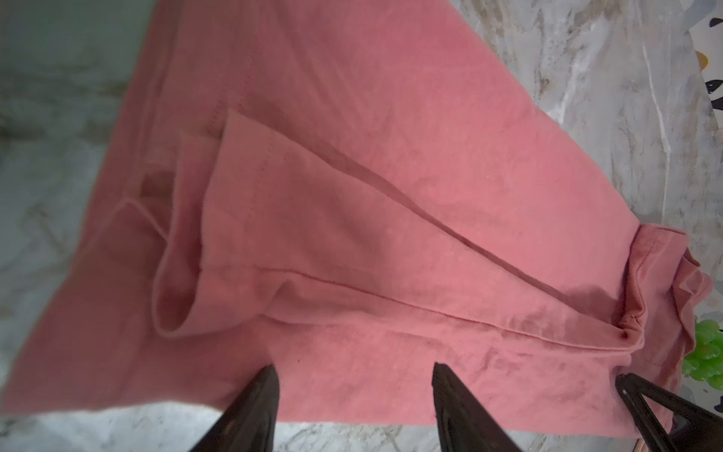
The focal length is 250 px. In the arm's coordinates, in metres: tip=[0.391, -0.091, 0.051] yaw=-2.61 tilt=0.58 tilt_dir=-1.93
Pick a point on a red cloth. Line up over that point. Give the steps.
Red cloth: pixel (347, 219)
Going straight down, the gripper lands at: (328, 343)
Error right in the picture ~ 0.008 m
Error up in the picture ~ 0.055 m
Picture right, in the arm's axes = (cos(yaw), sin(yaw)) = (cos(-2.61), sin(-2.61)) = (-0.862, -0.507)
Picture up, in the arm's axes = (-sin(yaw), cos(yaw)) = (0.507, -0.862)
Move = error right * picture right + error up * picture up = 0.008 * (-0.862, -0.507) + 0.055 * (0.507, -0.862) = (0.021, -0.051) m
Target = tip + move = (0.391, -0.091) + (0.021, -0.051) = (0.412, -0.142) m
Length of the move = sqrt(0.021**2 + (-0.051)**2) = 0.055 m
Lined up before moving (within 0.02 m)? 0.055 >= 0.02, so no
